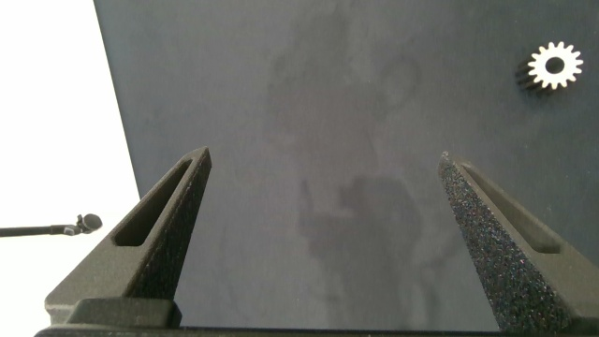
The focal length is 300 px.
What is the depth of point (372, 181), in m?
0.328
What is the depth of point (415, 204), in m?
0.318
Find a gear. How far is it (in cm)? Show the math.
Position in the image: (554, 65)
Edge pixels: (555, 45), (555, 89)
Size in the image = 89 - 45 = 44 px
Actual size ~ 3.9 cm
Distance = focal length * actual size / size in the image = 300 * 3.9 / 44 = 26.6 cm
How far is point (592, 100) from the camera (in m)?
0.283
